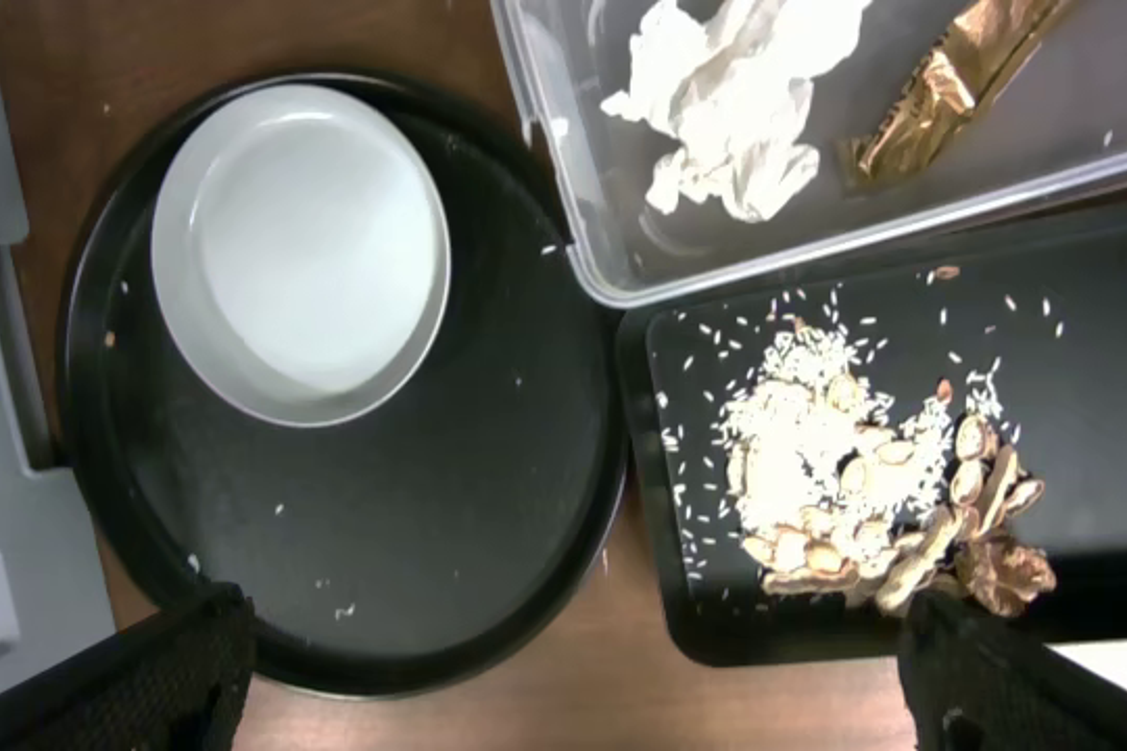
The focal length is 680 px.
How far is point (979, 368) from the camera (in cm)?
32.7
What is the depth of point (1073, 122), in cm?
30.4
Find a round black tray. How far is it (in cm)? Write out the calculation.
Position in the image: (403, 528)
Opposite edges: (204, 99), (470, 673)
Span in pixels = sqrt((470 - 204)**2 + (673 - 99)**2) = 633 px
Real span ~ 36.4 cm
Distance from the camera = focal length * real span / span in pixels = 680 * 36.4 / 633 = 39.1 cm
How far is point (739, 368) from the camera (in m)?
0.350
